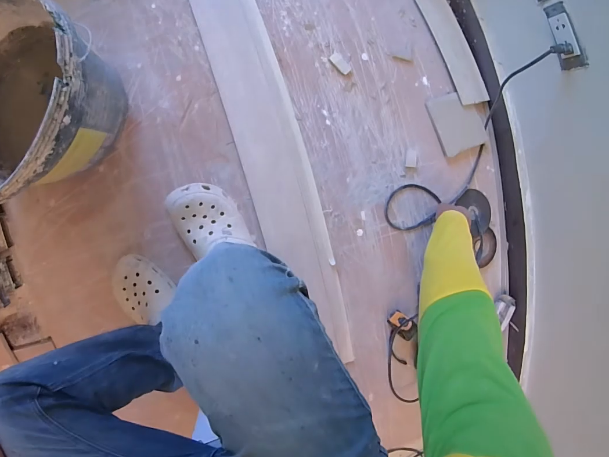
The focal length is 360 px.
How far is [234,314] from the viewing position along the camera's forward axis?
21.4 centimetres

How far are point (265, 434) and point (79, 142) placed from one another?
1.511 ft

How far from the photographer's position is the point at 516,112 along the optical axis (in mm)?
651

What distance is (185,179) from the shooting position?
647 mm

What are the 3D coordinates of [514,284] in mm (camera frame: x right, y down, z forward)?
(532, 121, 782)

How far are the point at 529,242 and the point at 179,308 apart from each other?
0.760 m

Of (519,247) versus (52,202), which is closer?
(52,202)

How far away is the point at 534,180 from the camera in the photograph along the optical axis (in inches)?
26.72

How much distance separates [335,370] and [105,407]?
351 millimetres

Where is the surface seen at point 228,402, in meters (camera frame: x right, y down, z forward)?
(-0.048, 0.118, 0.219)

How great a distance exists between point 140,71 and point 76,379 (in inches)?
22.21

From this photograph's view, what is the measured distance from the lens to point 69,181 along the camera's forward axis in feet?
2.018

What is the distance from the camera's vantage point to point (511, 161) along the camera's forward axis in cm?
67.5

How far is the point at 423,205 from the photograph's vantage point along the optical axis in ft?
2.374

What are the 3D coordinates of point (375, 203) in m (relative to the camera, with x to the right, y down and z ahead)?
(0.143, -0.051, 0.717)

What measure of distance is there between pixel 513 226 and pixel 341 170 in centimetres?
43.4

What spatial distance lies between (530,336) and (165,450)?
83.9 cm

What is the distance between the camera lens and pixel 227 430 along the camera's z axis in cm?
24.8

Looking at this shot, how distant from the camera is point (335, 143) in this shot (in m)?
0.688
